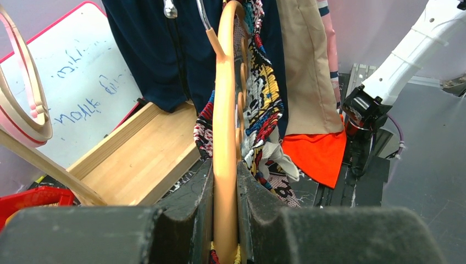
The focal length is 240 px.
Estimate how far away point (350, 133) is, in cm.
59.1
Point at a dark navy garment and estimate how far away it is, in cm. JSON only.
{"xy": [164, 44], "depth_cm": 57.9}
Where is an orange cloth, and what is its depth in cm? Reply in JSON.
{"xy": [314, 151], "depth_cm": 59.1}
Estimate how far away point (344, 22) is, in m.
0.69
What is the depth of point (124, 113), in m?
0.73
